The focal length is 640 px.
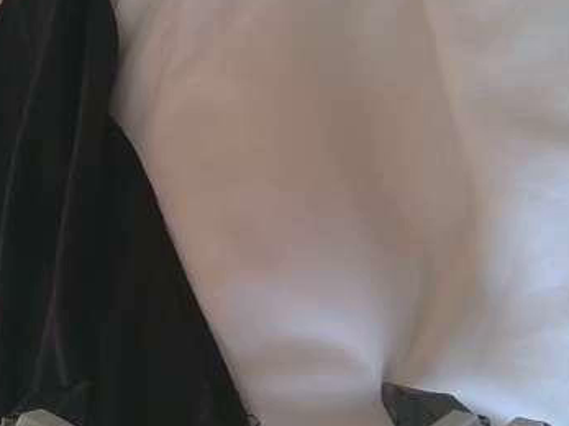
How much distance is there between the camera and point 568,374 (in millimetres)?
190

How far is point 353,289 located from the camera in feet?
0.77

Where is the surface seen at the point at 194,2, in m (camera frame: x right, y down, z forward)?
(-0.046, -0.106, 0.327)

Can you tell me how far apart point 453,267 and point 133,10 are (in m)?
0.25

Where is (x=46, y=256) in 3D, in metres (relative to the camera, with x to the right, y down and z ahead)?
(-0.120, 0.022, 0.311)

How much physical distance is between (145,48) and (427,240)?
0.647ft

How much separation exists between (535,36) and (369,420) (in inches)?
5.31

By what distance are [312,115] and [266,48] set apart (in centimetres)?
4.6

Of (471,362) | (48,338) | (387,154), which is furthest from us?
(48,338)

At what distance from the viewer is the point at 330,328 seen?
0.24 meters

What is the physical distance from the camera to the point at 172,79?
0.32 m

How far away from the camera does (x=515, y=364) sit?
19.7 centimetres

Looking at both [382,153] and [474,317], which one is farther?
[382,153]

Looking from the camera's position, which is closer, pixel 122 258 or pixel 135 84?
pixel 122 258

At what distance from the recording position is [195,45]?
31.6 cm

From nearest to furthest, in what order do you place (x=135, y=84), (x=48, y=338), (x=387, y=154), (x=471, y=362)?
1. (x=471, y=362)
2. (x=387, y=154)
3. (x=48, y=338)
4. (x=135, y=84)

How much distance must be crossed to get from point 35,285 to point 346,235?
0.17 meters

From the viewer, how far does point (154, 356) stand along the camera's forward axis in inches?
10.40

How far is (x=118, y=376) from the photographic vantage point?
0.866 feet

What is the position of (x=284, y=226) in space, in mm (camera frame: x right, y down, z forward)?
(-1, 6, 258)

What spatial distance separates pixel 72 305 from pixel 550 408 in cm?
19.4

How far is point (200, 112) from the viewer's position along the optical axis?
30.0cm

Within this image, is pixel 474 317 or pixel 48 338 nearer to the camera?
pixel 474 317
